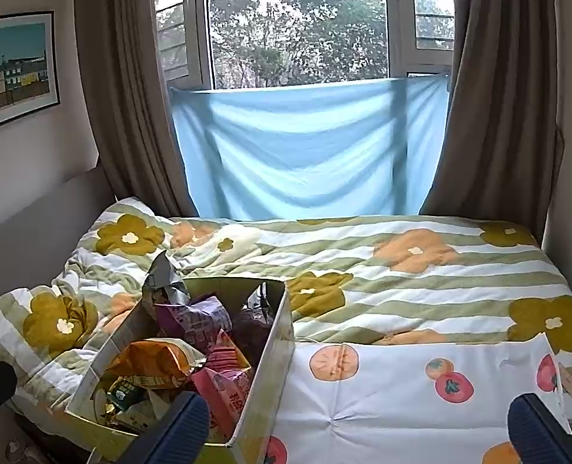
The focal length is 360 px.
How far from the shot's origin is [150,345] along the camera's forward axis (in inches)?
14.73

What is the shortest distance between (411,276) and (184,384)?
82.5 cm

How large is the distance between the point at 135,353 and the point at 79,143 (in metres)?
1.58

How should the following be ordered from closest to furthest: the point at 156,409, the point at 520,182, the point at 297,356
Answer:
the point at 156,409 → the point at 297,356 → the point at 520,182

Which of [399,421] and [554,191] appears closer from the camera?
[399,421]

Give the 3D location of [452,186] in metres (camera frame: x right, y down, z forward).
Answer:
(0.671, -0.206, 1.350)

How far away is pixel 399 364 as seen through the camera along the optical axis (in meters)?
0.50

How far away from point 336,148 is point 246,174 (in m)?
0.46

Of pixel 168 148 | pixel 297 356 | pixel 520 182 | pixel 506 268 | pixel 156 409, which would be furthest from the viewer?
pixel 168 148

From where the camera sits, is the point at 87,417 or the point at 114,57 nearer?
the point at 87,417

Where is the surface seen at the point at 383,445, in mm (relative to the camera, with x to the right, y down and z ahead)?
(115, 266, 377)

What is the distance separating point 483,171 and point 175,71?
150.8cm

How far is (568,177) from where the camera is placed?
1011mm

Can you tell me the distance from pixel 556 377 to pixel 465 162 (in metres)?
1.10

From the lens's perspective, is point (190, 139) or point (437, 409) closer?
point (437, 409)

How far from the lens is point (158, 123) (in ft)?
5.17

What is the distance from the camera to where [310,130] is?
1595 mm

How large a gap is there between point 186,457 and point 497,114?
1483 mm

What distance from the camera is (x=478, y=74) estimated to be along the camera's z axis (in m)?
1.11

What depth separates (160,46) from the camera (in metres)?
1.56

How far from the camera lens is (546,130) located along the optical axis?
3.570ft

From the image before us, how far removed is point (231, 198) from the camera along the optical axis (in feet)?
5.97

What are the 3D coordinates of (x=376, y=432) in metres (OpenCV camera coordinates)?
(0.111, 0.258, 0.397)
